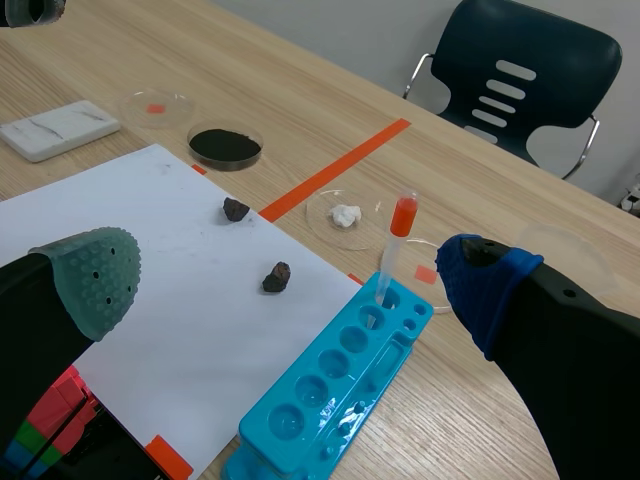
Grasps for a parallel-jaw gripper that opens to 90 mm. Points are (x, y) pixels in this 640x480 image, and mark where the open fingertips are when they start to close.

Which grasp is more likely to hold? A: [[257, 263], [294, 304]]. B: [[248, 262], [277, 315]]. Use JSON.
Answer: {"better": "A", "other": "slips"}

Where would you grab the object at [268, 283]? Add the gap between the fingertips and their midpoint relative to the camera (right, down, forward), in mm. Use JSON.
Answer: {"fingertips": [[261, 270], [294, 295]], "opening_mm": 39, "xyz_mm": [-43, 40, 347]}

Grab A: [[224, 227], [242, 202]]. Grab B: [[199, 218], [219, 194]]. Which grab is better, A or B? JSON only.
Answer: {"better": "A", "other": "misses"}

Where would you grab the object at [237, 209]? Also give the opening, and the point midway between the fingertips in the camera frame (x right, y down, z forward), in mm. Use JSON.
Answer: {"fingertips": [[214, 205], [253, 222]], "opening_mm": 45, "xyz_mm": [-93, -24, 395]}

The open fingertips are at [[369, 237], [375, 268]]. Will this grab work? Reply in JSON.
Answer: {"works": false, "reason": "misses"}

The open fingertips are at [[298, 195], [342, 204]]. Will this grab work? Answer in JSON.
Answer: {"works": false, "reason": "misses"}

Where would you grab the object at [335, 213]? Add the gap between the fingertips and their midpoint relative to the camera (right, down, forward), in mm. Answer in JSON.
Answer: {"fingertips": [[324, 215], [364, 221]], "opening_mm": 44, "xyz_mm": [20, -21, 423]}

